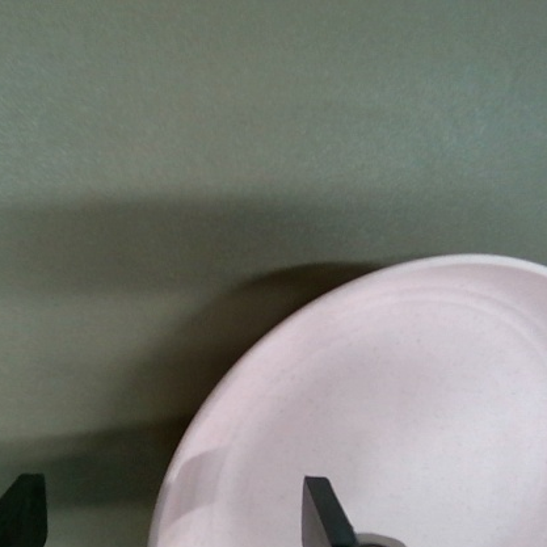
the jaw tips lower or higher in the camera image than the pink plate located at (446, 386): lower
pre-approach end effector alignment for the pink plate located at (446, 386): right 10.4 cm and up 3.4 cm
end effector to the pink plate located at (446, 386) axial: 3.5 cm
